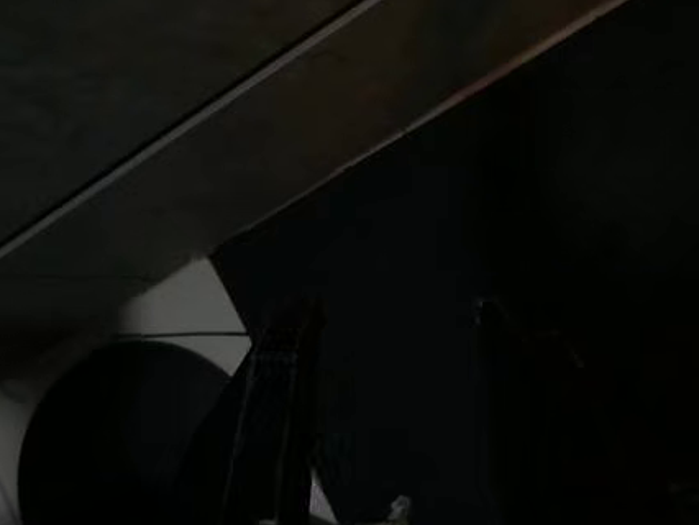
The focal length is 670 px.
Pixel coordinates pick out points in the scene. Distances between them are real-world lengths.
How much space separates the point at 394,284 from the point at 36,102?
1.489ft

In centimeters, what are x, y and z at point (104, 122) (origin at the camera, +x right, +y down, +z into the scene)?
(-13.3, -7.7, 36.2)

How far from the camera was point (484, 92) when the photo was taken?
26.84 inches

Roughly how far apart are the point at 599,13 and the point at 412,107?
21.1 centimetres

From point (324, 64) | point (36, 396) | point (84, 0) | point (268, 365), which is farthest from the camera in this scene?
point (36, 396)

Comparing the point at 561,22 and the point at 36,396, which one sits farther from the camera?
the point at 36,396

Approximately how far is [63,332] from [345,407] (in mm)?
323

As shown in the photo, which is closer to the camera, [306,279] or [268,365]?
[268,365]

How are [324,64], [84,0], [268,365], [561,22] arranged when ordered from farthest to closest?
[561,22] > [324,64] > [84,0] > [268,365]

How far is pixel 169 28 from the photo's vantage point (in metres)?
0.32

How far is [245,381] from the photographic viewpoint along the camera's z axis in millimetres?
84

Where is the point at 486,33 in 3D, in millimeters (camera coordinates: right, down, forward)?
(109, -182, 525)

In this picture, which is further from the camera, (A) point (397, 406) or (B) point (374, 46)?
(A) point (397, 406)

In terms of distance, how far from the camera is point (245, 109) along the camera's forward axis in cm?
42.7

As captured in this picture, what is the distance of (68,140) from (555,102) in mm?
484

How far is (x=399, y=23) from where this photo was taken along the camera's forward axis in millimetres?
427

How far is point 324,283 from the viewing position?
0.73m

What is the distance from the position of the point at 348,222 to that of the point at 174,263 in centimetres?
19.0

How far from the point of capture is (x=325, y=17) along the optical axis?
1.232ft

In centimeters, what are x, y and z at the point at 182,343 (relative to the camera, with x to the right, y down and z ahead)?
(-19.5, 9.4, 78.9)

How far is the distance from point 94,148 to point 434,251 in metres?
0.40

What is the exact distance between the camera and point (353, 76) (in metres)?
0.47

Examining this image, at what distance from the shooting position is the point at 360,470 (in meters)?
0.72
